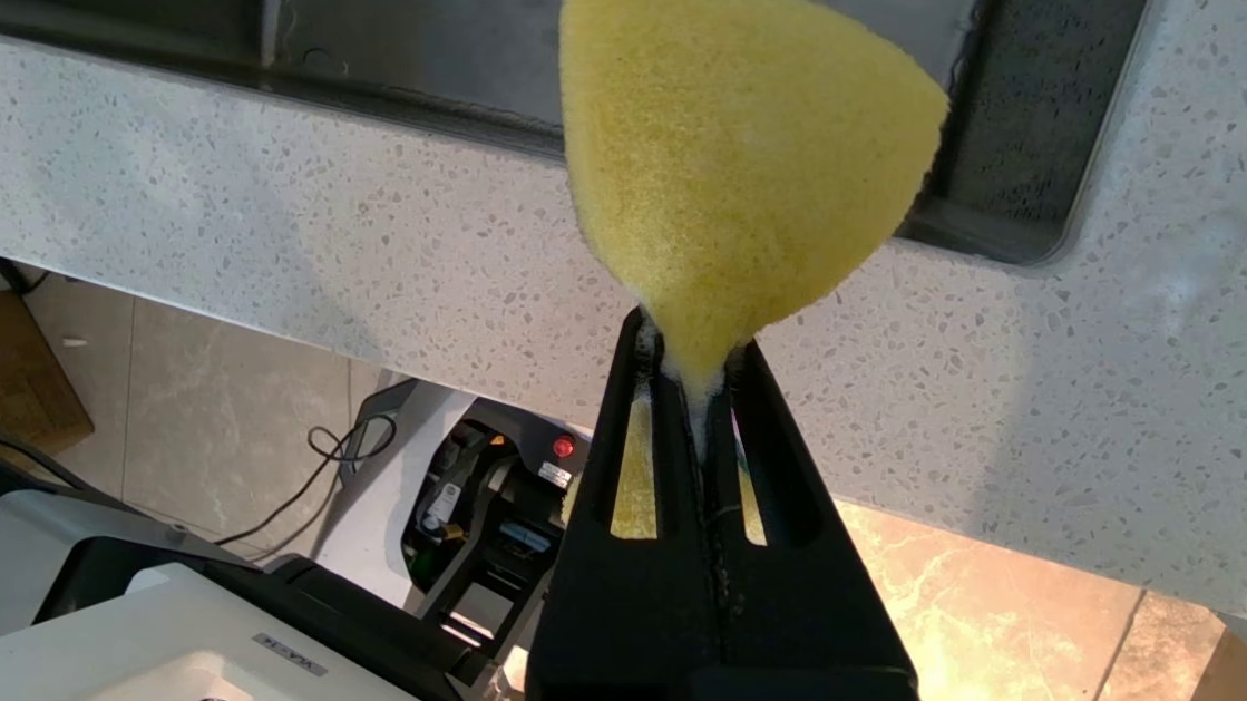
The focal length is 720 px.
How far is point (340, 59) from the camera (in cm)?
51.8
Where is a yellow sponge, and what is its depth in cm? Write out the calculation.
Position in the image: (753, 116)
Edges: (585, 235), (845, 17)
Apparent span = √((845 - 585)² + (235 - 17)²) = 339 px
True span ≈ 5.3 cm
Distance from the camera = focal length × true span / apparent span = 720 × 5.3 / 339 = 11.3 cm
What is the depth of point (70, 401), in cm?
145.4
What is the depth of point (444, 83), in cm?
50.2
